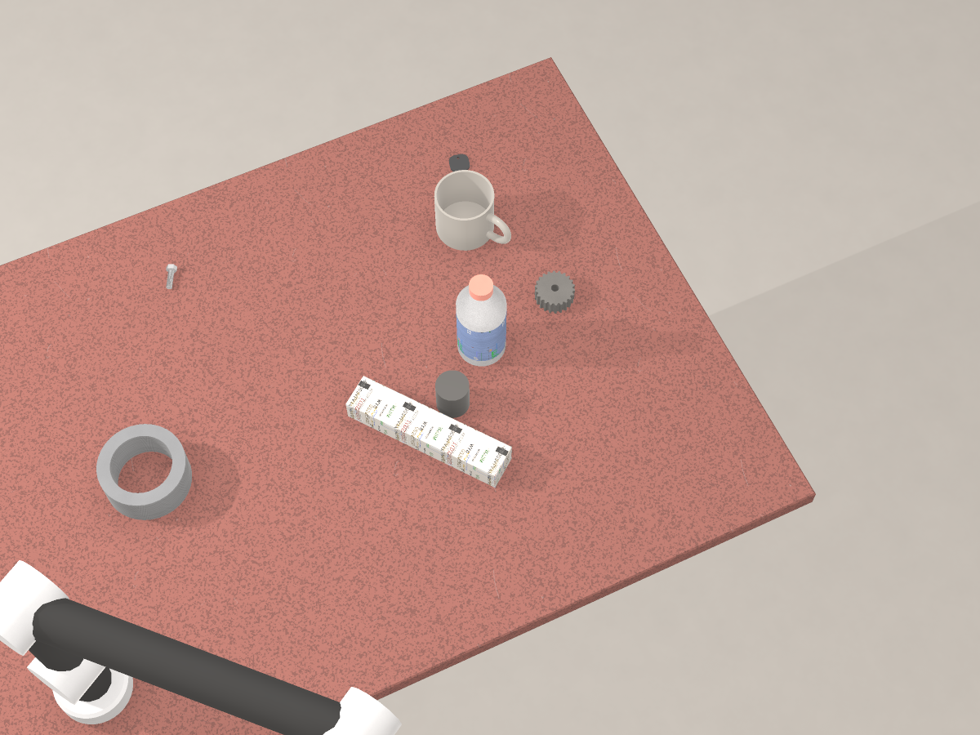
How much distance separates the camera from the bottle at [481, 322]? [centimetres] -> 192
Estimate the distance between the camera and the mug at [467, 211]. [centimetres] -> 212
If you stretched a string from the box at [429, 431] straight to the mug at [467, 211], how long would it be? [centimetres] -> 35
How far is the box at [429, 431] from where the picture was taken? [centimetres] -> 193
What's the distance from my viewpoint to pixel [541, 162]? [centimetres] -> 216
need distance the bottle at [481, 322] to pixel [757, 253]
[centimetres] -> 109
